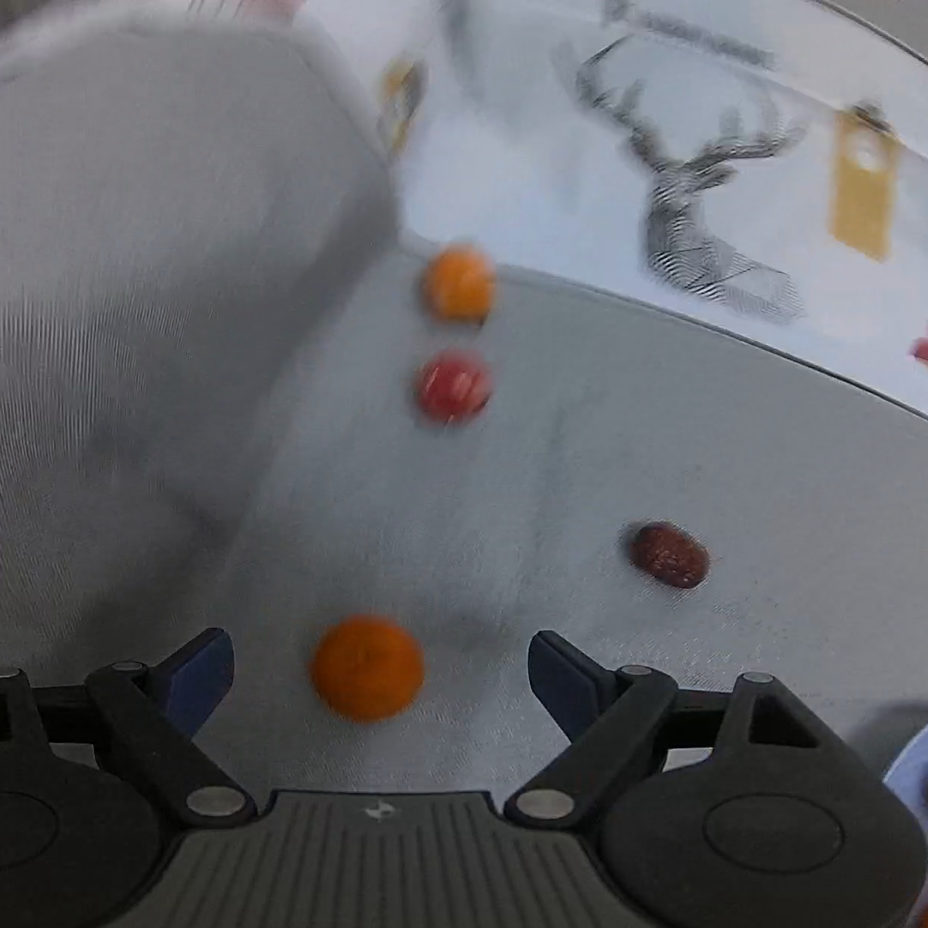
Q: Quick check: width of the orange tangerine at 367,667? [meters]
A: 0.039 m
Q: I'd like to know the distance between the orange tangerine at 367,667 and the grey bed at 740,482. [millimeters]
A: 205 mm
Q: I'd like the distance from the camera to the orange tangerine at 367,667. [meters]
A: 0.183 m
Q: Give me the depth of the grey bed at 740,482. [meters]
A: 0.242 m
